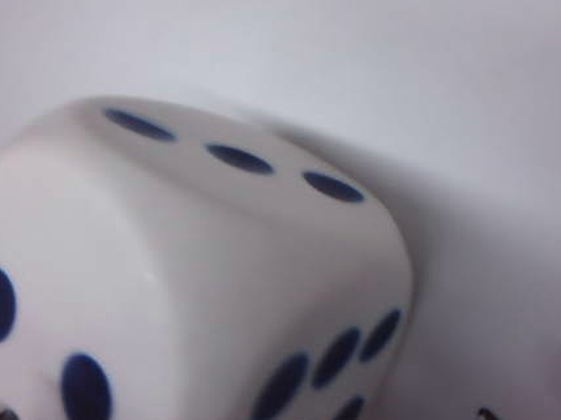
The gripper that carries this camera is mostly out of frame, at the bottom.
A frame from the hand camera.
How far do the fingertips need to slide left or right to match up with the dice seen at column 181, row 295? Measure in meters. 0.012 m to the left, approximately.
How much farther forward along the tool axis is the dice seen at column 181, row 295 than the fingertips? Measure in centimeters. 1.5 cm along the approach axis.
